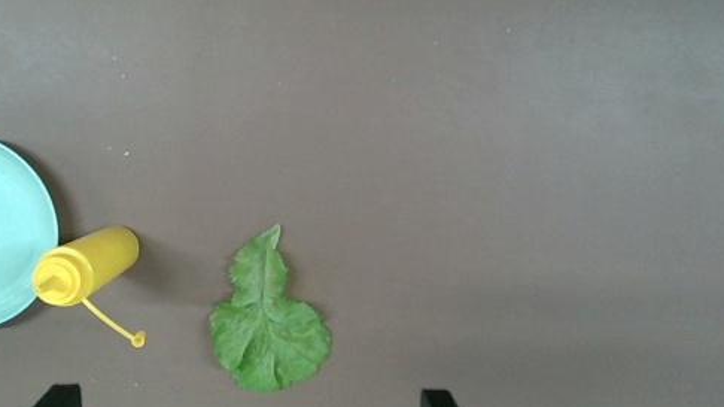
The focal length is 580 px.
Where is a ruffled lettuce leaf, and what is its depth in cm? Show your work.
Pixel: (270, 324)
Edges: (232, 259), (291, 383)
Size in the image = √((291 − 232)² + (383 − 259)²) = 137 px
Physical size ≈ 14.4 cm
Depth = focal length × physical size ÷ size in the image = 580 × 14.4 ÷ 137 = 61.0 cm
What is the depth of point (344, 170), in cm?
58.2
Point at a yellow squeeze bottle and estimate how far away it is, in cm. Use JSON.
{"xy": [87, 266], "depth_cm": 45.3}
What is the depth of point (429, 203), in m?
0.585
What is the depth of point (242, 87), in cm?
57.5
